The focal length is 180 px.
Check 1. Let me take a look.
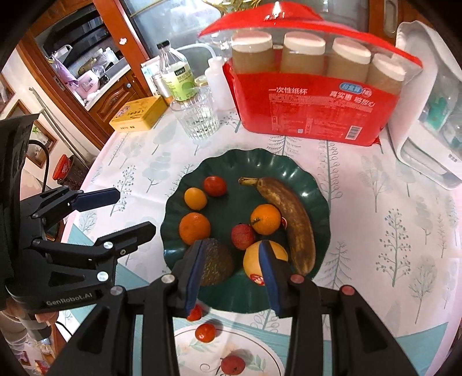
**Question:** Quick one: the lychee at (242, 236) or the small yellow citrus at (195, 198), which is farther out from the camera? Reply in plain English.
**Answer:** Comparing the small yellow citrus at (195, 198) with the lychee at (242, 236), the object at greater depth is the small yellow citrus.

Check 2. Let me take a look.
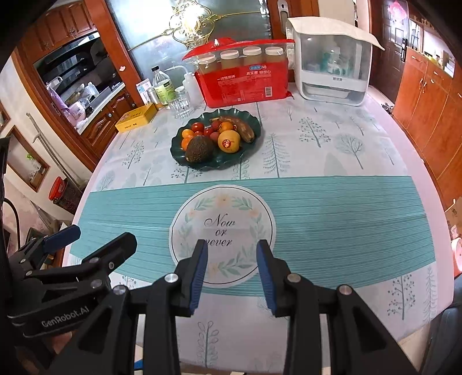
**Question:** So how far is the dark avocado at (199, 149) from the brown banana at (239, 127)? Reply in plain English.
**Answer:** The Euclidean distance from the dark avocado at (199, 149) to the brown banana at (239, 127) measures 120 mm.

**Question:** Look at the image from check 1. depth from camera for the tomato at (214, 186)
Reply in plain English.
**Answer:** The range from the camera to the tomato at (214, 186) is 262 mm.

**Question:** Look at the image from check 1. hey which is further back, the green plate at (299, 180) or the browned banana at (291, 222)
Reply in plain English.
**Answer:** Of the green plate at (299, 180) and the browned banana at (291, 222), the one farther from the camera is the green plate.

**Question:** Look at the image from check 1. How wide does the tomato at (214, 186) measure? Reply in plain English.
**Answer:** The tomato at (214, 186) has a width of 36 mm.

